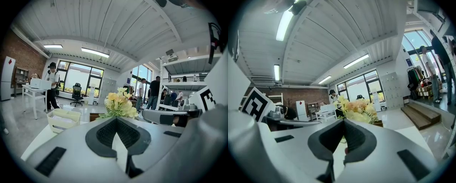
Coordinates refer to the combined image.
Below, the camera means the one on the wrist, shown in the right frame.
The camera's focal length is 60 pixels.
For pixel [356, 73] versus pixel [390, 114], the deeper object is pixel [356, 73].
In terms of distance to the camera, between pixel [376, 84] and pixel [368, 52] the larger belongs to pixel [376, 84].
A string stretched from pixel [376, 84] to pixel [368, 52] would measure 2.07 m.
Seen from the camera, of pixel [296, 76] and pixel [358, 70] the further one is pixel [358, 70].
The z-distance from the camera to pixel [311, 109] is 3.74 m.
